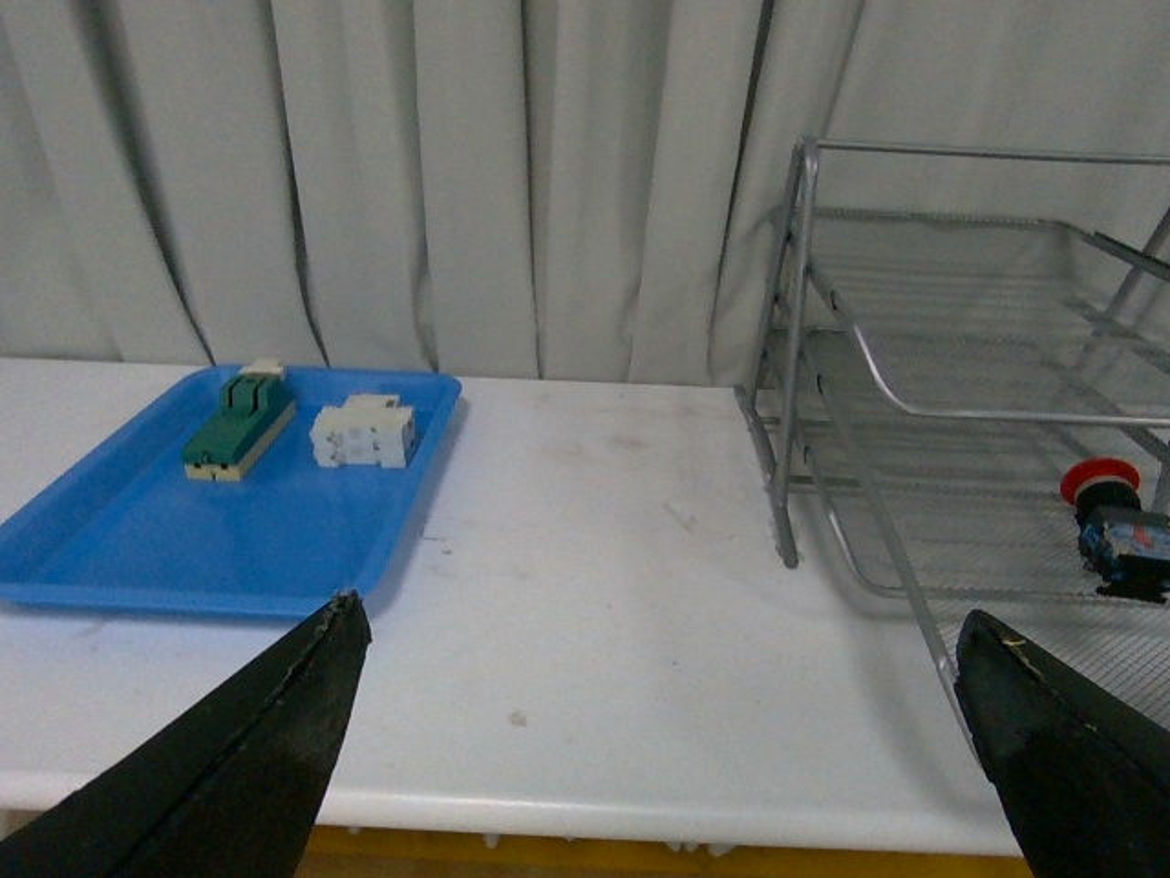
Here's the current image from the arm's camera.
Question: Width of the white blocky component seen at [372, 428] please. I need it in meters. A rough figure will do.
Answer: 0.08

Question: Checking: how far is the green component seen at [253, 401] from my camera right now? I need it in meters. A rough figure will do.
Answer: 0.61

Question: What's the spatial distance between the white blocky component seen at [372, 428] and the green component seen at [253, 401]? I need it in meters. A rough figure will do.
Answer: 0.12

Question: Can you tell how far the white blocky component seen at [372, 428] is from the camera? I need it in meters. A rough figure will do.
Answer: 0.58

